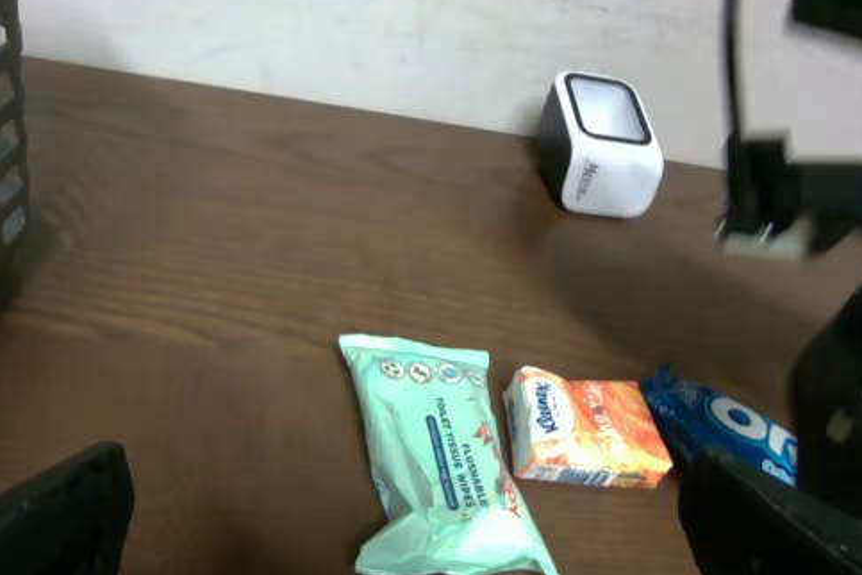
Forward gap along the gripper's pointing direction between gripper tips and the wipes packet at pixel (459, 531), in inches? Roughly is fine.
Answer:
In the gripper's forward direction, the gap from the tips to the wipes packet at pixel (459, 531) measures 4 inches.
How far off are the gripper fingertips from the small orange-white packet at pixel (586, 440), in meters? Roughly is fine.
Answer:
Straight-line range from the fingertips to the small orange-white packet at pixel (586, 440): 0.21 meters.
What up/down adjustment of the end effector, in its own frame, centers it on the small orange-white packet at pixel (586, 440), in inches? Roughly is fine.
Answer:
The TCP, moving up or down in the gripper's frame to center on the small orange-white packet at pixel (586, 440), needs to go 5 inches down.
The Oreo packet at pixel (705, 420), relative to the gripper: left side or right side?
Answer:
From the hand's current position, the Oreo packet at pixel (705, 420) is to the right.
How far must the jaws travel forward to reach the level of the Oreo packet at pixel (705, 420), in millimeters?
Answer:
Counting only the direction the gripper points, the Oreo packet at pixel (705, 420) is ahead of the jaw tips by 167 millimeters.
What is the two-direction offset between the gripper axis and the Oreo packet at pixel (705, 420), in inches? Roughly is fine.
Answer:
Aligning the claw with the Oreo packet at pixel (705, 420) in the gripper frame takes 6 inches right and 5 inches down.
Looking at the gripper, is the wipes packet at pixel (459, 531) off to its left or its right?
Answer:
From the hand's current position, the wipes packet at pixel (459, 531) is to the right.
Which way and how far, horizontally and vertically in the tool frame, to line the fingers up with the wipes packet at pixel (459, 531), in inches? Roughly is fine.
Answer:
To line the gripper up with the wipes packet at pixel (459, 531) in its own frame, it should move 1 inch right and 5 inches down.
